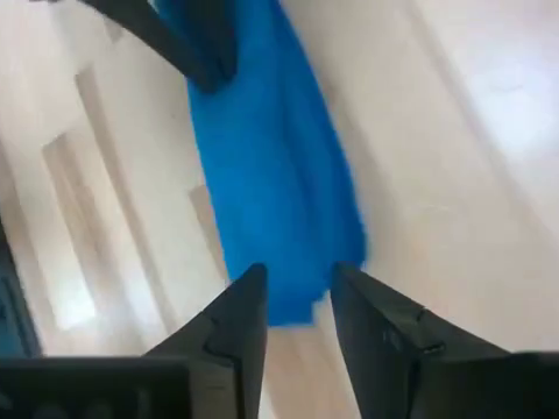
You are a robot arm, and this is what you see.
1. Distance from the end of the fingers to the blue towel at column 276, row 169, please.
0.06 m.
